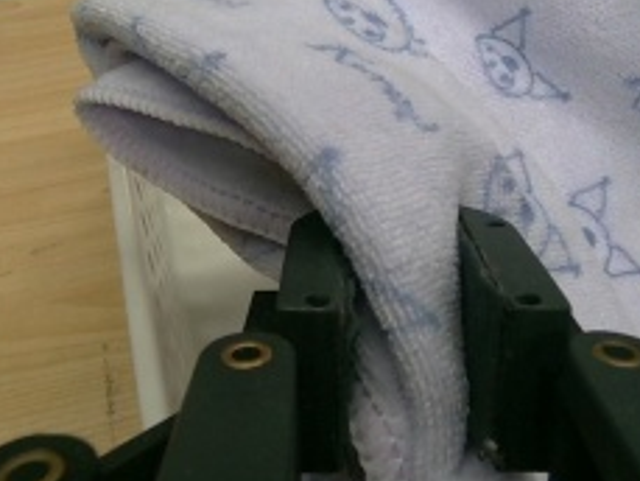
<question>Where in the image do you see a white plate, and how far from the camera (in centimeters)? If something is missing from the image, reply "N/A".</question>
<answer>N/A</answer>
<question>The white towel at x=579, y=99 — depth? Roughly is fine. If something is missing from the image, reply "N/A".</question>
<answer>Maybe 16 centimeters.</answer>
